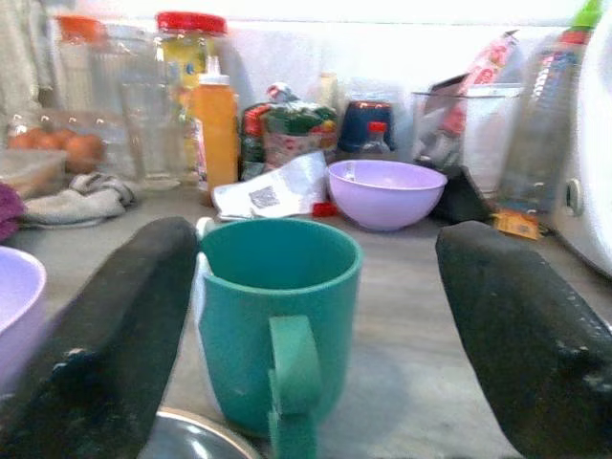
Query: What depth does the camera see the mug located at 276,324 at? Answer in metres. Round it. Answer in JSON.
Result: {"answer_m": 0.16}
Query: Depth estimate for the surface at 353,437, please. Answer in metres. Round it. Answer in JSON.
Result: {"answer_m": 0.19}
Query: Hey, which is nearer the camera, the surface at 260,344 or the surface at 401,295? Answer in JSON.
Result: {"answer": "surface at 260,344"}
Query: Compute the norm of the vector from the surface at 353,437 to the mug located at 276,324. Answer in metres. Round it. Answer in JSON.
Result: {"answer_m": 0.08}
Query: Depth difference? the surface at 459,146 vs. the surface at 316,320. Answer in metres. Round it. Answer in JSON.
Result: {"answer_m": 0.34}
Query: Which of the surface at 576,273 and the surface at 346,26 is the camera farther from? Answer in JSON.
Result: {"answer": "surface at 346,26"}
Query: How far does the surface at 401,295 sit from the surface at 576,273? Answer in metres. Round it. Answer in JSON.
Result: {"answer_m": 0.18}
